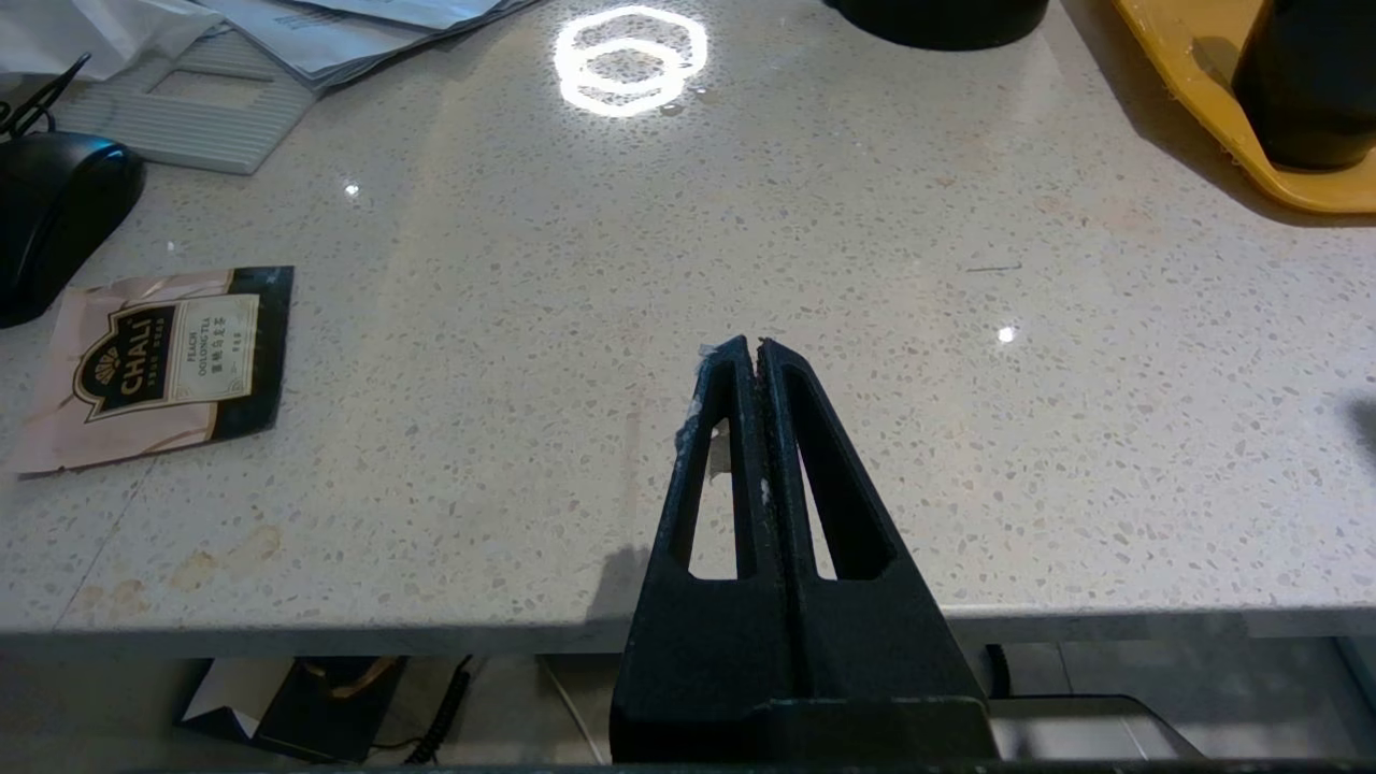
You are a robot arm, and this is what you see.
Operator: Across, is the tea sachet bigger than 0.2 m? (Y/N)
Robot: N.
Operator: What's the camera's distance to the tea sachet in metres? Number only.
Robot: 0.285
